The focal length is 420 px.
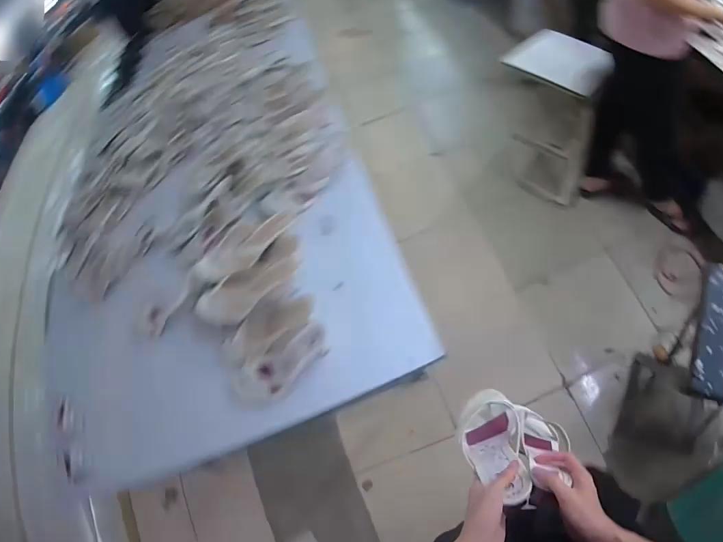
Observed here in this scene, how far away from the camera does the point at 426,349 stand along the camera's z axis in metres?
0.754

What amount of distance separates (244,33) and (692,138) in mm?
1884

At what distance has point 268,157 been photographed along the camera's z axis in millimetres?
1007

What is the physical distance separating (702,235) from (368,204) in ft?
4.584

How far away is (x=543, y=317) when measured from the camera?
4.371 feet

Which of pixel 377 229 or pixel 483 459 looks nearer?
pixel 483 459

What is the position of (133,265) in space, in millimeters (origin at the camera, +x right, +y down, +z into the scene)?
(-659, -11, 1071)

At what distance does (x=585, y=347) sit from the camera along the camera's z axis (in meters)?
1.255

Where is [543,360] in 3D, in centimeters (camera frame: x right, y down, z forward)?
(59.4, 30.6, 128.5)

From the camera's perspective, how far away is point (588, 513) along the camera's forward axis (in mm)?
360

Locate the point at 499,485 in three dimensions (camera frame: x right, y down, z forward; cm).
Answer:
(14.3, 24.8, 41.6)

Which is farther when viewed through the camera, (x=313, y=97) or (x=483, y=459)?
(x=313, y=97)

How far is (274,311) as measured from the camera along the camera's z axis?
2.672ft

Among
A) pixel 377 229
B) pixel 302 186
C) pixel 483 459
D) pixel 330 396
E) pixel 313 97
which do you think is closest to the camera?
pixel 483 459

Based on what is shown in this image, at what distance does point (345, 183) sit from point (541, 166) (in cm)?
101.6

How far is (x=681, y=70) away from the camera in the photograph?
111.8 cm

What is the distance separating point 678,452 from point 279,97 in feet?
5.403

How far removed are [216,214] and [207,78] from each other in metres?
0.684

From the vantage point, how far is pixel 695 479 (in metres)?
0.857

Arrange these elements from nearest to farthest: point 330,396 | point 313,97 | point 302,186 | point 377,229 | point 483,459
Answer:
point 483,459
point 330,396
point 377,229
point 302,186
point 313,97

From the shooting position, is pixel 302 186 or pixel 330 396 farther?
pixel 302 186

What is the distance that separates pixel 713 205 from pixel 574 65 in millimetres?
866

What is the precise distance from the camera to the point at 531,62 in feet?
3.673
